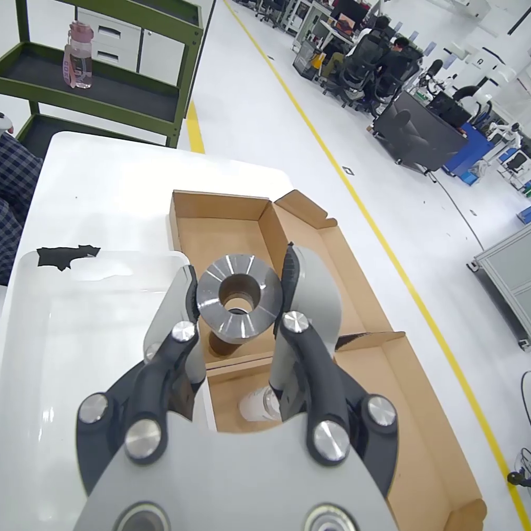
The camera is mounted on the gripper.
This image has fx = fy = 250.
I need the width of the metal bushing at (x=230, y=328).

The breadth of the metal bushing at (x=230, y=328) is about 1.5 inches.

